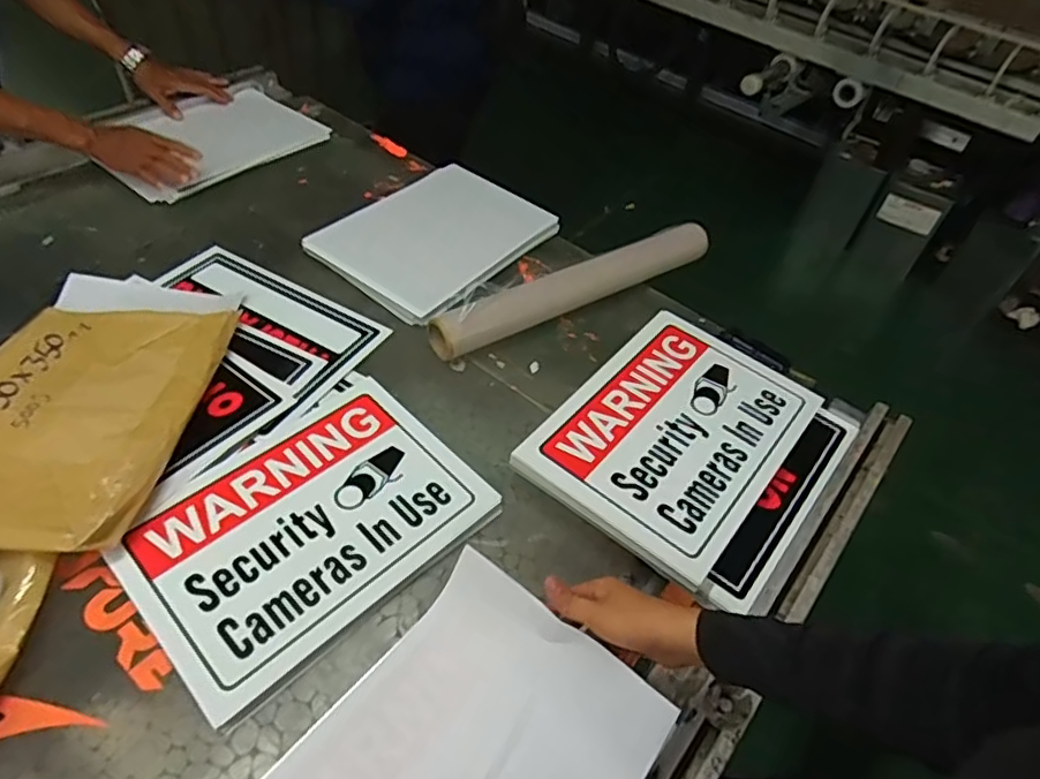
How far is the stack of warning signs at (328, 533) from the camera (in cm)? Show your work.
Opposite edges: (159, 644), (431, 432)
Real span ≈ 38.6 cm
Span in the image = √((431 − 159)² + (644 − 432)²) = 345 px
Focal length ≈ 650 px
Depth = focal length × real span / span in the image = 650 × 38.6 / 345 = 72.7 cm
